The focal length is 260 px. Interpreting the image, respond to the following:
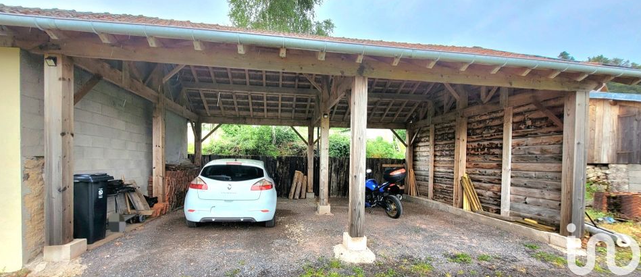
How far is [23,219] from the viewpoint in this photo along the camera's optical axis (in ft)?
9.62

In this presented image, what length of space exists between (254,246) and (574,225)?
503cm

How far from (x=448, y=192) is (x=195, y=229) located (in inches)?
245

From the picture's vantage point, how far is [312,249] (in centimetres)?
373

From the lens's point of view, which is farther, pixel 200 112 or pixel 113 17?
pixel 200 112

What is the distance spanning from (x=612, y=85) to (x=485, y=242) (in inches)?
643

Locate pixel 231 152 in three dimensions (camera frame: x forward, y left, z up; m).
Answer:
(13.04, 4.56, -0.70)

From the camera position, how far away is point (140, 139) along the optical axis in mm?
5654

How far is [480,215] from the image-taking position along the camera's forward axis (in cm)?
561

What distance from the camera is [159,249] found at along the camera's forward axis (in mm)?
3579

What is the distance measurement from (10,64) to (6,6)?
3.26 ft

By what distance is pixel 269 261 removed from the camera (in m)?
3.26

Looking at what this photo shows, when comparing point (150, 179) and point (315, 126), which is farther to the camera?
point (315, 126)

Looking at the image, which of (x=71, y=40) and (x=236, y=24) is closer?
(x=71, y=40)

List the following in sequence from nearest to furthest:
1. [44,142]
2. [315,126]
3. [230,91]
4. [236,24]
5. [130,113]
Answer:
[44,142] < [130,113] < [230,91] < [315,126] < [236,24]

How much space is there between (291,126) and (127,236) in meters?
6.04

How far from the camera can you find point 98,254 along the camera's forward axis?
131 inches

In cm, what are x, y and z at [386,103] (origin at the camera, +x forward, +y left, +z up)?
(848, -219, 118)

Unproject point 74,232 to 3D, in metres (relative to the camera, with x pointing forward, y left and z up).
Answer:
(3.46, 3.34, -1.28)

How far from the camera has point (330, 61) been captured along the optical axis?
363 centimetres

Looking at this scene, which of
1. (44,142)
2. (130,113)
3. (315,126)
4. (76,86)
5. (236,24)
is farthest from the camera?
(236,24)

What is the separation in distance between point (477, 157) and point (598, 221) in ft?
7.97

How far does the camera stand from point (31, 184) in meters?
3.02
